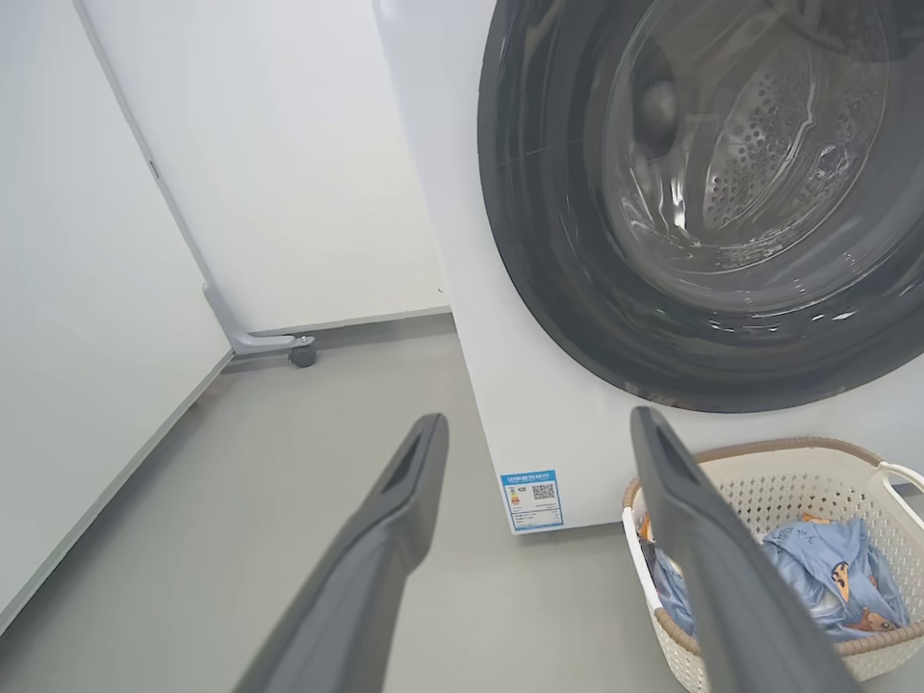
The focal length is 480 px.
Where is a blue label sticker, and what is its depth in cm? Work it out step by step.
Location: (530, 489)
Edge pixels: (506, 504), (559, 496)
Size in the image = sqrt((559 - 506)^2 + (504 - 496)^2) = 54 px
Physical size ≈ 6.5 cm
Distance = focal length * physical size / size in the image = 480 * 6.5 / 54 = 57.8 cm
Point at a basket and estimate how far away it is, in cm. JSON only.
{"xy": [779, 477], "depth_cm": 54.6}
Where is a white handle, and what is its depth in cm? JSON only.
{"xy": [898, 470], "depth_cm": 46.1}
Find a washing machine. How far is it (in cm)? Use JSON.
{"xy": [748, 184], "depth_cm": 43.6}
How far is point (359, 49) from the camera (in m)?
0.809
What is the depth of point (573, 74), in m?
0.342
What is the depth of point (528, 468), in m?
0.552
